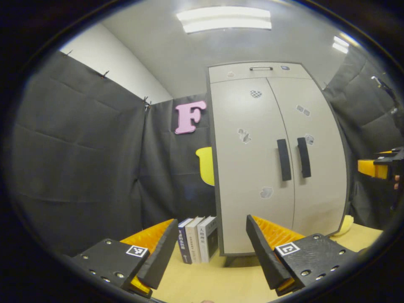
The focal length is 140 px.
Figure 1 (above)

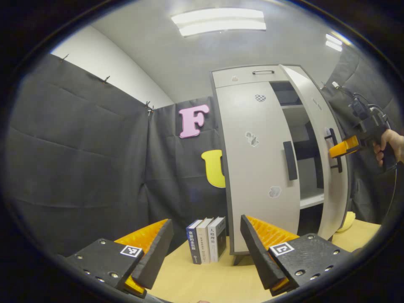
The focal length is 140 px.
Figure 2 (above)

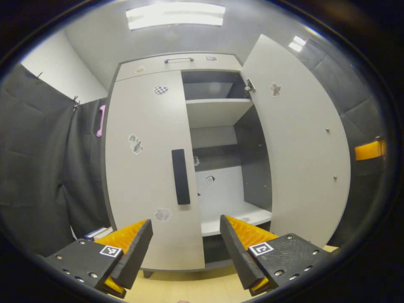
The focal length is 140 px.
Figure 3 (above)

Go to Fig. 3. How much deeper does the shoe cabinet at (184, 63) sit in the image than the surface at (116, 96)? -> Just about 2.5 inches.
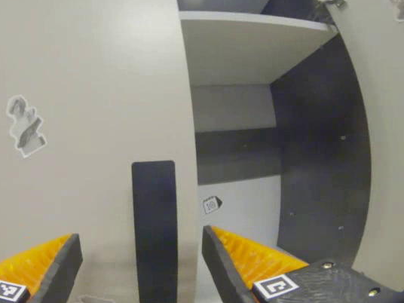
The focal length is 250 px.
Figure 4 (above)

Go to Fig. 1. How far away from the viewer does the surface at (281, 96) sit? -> The depth is 18.5 inches.
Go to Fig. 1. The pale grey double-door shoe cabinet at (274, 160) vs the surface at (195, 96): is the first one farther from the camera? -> no
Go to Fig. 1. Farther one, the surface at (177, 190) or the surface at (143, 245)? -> The surface at (177, 190) is deeper.
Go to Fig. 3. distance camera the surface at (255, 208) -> Somewhere near 20.4 inches.
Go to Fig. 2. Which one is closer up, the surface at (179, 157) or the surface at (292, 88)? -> The surface at (292, 88).
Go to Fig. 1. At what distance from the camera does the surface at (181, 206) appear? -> Estimated at 41.6 inches.
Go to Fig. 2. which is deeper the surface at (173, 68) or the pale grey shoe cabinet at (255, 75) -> The surface at (173, 68) lies farther out.
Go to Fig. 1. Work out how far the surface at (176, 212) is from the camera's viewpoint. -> Close to 41.7 inches.
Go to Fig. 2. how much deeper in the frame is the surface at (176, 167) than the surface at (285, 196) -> 30.3 inches more distance.
